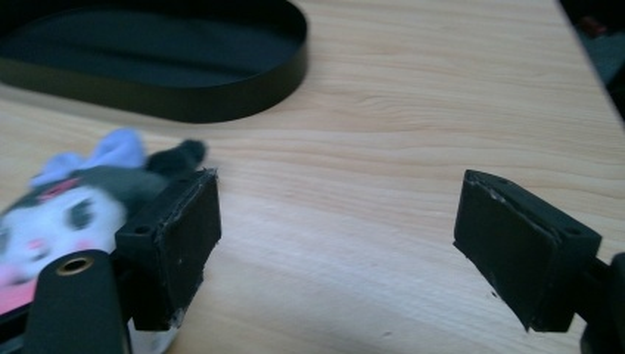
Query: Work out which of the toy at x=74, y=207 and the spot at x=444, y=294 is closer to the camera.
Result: The toy at x=74, y=207 is closer to the camera.
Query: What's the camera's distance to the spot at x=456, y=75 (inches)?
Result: I'd say 10.2 inches.
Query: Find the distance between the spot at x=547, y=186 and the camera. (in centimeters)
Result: Looks like 18.5 centimeters.
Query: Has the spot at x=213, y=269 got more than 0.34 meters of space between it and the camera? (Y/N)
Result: N
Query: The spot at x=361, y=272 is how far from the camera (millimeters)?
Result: I'd say 152 millimeters.
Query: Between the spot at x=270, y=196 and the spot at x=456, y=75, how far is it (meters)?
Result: Best guess: 0.185 meters.
